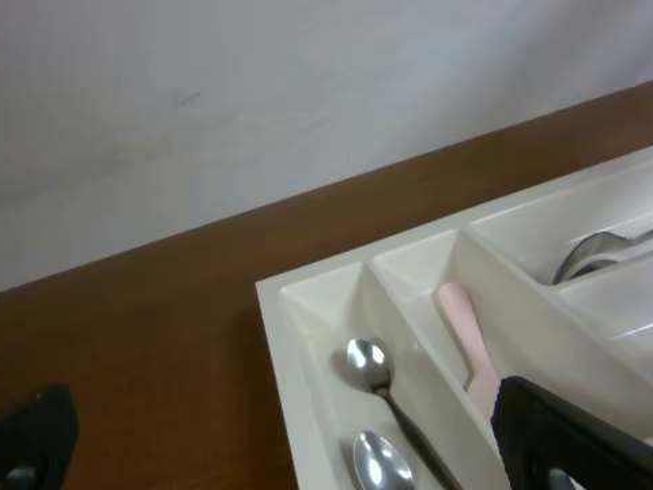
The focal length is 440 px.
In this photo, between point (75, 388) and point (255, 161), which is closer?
point (75, 388)

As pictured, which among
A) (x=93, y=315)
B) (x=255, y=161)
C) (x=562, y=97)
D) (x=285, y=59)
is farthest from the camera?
(x=562, y=97)

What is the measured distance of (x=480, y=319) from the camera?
34.1cm

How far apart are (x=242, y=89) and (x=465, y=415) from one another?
1.507 ft

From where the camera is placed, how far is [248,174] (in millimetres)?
596

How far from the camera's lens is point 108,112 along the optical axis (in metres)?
0.52

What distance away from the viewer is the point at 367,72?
1.874 ft

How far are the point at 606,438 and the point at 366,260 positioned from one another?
0.29 m

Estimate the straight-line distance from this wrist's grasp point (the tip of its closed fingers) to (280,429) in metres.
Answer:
0.22

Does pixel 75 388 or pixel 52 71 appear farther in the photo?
pixel 52 71

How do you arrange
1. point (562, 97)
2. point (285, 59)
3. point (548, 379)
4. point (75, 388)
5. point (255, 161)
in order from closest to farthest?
point (548, 379) → point (75, 388) → point (285, 59) → point (255, 161) → point (562, 97)

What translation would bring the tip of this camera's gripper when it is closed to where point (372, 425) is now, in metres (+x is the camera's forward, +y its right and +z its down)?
(0.190, 0.038, 0.081)

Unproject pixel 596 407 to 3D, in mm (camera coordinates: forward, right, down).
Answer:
(247, 144, 87)

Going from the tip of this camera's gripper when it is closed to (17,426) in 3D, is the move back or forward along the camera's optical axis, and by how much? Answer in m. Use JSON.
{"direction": "back", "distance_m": 0.024}

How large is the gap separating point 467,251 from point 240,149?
0.34 m

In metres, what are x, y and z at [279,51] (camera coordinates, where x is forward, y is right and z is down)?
(0.536, -0.058, -0.237)

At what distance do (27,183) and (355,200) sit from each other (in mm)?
421

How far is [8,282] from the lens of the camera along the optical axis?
0.58 meters

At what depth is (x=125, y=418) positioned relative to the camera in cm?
33.7

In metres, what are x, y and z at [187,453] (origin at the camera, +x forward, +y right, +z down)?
(0.296, -0.096, 0.144)

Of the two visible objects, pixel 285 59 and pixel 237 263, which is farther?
pixel 285 59

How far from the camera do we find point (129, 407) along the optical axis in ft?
1.14

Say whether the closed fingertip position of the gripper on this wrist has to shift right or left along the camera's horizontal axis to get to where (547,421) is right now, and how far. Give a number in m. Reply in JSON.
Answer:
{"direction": "right", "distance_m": 0.048}

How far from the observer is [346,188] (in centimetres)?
60.2

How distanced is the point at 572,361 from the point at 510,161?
0.35m

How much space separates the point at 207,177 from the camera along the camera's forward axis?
58.5 cm

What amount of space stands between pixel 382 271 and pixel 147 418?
22.0 cm
